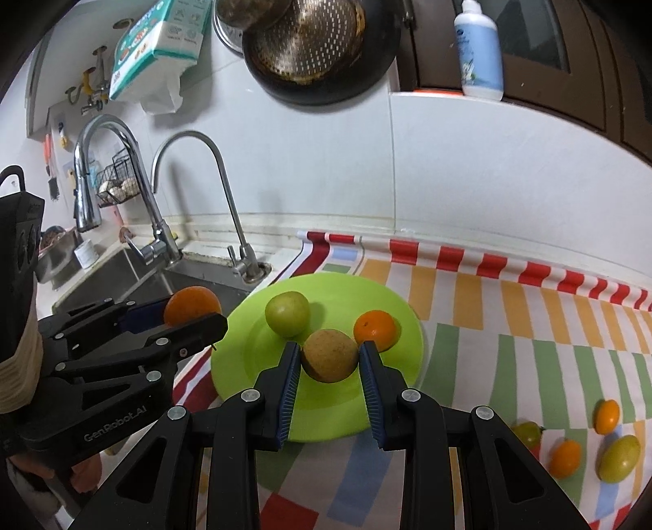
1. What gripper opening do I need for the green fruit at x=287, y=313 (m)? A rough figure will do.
Just about 0.05 meters.
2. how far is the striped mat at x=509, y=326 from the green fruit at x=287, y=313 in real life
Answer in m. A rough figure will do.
I'd say 0.26 meters.
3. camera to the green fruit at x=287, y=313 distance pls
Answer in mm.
About 253 millimeters from the camera.
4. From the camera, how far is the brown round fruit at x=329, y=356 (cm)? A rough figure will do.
About 11 centimeters.
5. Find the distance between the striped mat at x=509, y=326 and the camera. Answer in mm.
It's roughly 244 millimeters from the lens.
